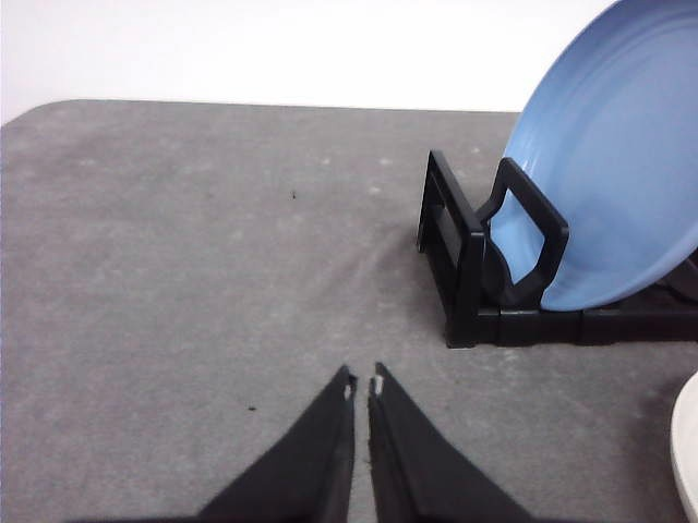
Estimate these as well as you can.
Does the gap between the lens and the spot at pixel column 123, row 116 exceed 1000mm? Yes or no?
No.

i need the depth for the spot at pixel column 163, row 294
I'd say 331mm.

What depth would a depth sensor at the camera report for the spot at pixel column 632, row 489?
Estimated at 226mm.

From where this photo was taken, how far away is the spot at pixel column 549, row 99?
371mm or so.

please estimate depth for the spot at pixel column 393, row 222
The camera is 431mm from the spot at pixel column 393, row 222.

